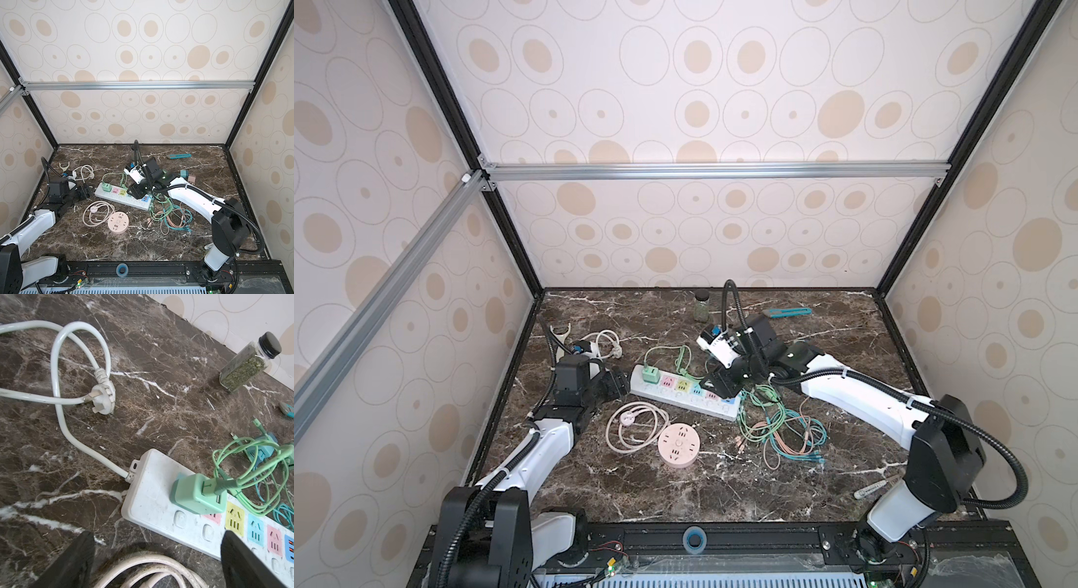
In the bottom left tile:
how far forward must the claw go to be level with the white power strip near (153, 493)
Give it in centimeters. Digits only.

8.1

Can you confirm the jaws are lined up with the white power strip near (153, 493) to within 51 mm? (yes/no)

yes

